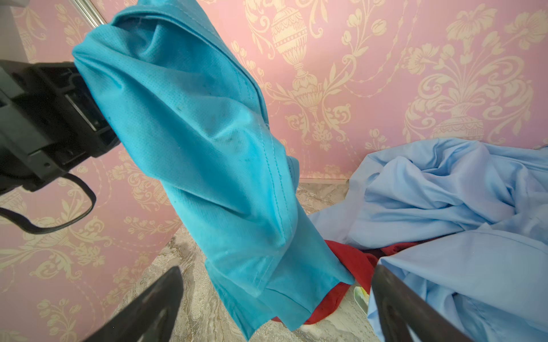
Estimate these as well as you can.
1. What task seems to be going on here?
A robot seems to be handling laundry, lifting one piece of fabric up near a pile of others.
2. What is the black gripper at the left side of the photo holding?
A bright turquoise cloth
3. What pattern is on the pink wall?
Cream flowers, scrolls and urns
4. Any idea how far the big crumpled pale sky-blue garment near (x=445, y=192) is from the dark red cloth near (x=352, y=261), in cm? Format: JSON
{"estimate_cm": 17.0}
